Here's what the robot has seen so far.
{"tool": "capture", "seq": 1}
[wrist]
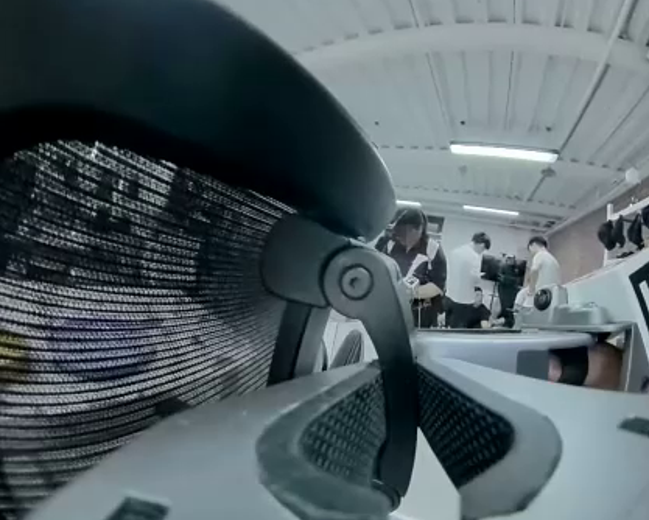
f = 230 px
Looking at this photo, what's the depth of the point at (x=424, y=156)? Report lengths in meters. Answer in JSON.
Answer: {"estimate_m": 3.2}
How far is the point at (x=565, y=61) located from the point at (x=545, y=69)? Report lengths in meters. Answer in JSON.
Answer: {"estimate_m": 0.2}
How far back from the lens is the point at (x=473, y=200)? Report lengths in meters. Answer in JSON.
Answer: {"estimate_m": 3.8}
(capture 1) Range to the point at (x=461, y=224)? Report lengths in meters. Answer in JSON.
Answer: {"estimate_m": 4.2}
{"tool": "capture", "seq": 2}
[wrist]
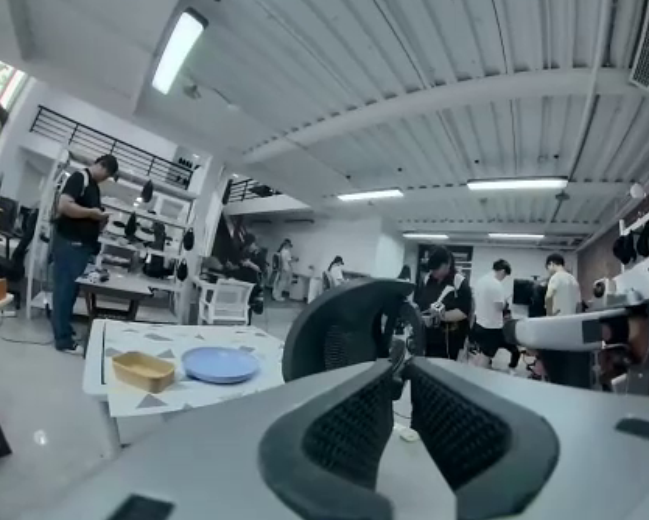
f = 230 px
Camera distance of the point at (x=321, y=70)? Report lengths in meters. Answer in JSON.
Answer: {"estimate_m": 1.8}
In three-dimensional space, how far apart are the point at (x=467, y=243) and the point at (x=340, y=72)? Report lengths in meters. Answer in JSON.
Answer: {"estimate_m": 4.0}
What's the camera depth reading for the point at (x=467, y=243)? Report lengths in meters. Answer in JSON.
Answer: {"estimate_m": 4.2}
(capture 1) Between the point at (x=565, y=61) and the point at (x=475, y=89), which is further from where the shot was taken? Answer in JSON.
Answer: {"estimate": "point at (x=475, y=89)"}
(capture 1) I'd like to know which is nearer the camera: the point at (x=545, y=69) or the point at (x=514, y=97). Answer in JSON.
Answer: {"estimate": "point at (x=545, y=69)"}
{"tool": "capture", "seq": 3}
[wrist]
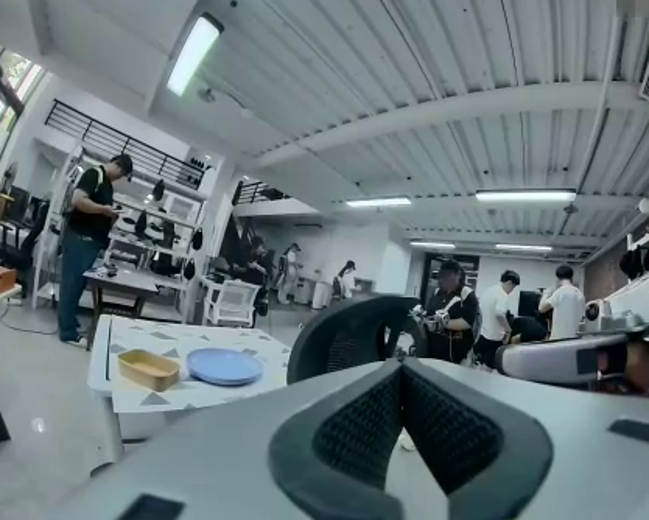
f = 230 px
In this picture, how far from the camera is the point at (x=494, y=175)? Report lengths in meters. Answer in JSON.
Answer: {"estimate_m": 2.4}
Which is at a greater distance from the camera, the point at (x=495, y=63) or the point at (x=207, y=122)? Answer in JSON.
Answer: {"estimate": "point at (x=207, y=122)"}
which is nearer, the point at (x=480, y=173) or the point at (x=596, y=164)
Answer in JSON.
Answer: {"estimate": "point at (x=596, y=164)"}
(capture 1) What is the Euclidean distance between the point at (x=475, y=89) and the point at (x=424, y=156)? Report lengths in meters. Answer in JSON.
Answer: {"estimate_m": 1.6}
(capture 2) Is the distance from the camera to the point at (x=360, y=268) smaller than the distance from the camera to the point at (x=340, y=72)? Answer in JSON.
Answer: {"estimate": false}
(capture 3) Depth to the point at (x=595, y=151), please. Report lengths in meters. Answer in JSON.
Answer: {"estimate_m": 1.2}
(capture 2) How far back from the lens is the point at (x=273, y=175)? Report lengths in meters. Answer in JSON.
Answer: {"estimate_m": 4.5}
